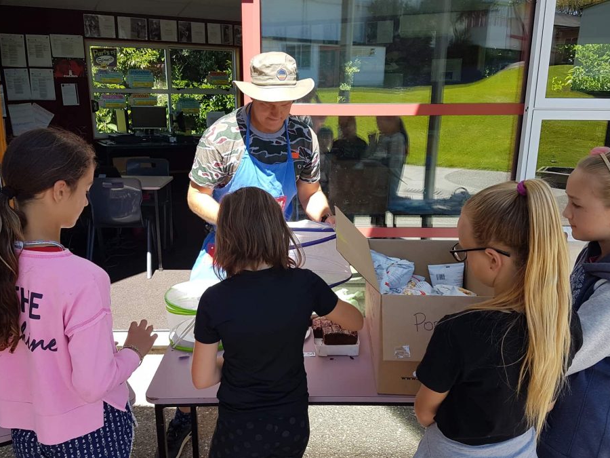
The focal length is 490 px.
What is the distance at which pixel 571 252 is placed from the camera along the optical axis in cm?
294

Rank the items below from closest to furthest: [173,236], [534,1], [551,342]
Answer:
[551,342] → [534,1] → [173,236]

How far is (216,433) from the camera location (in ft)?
4.48

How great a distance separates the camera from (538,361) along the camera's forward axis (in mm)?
1065

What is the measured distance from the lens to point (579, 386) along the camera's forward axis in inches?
52.2

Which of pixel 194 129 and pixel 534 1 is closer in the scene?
pixel 534 1

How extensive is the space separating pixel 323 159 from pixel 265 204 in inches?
71.4

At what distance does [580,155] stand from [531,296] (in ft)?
7.73

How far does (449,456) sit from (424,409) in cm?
14

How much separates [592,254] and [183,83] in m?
7.95

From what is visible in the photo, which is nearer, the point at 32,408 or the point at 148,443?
the point at 32,408

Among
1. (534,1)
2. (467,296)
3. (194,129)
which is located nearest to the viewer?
(467,296)

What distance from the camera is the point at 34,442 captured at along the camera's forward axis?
1.26m

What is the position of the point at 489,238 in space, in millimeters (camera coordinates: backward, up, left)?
(-1140, -22, -430)

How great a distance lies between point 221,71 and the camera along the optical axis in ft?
28.3

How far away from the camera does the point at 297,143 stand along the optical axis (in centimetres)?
224

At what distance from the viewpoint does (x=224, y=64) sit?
861 cm

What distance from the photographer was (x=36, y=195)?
1176 mm

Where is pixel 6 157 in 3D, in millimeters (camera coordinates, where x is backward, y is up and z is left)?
(-1175, 171, 710)

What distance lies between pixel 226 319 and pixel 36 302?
0.43 meters

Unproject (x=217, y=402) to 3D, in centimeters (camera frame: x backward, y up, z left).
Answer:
(-144, -51, 26)

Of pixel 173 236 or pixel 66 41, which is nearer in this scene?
pixel 173 236

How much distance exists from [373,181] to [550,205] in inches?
80.3
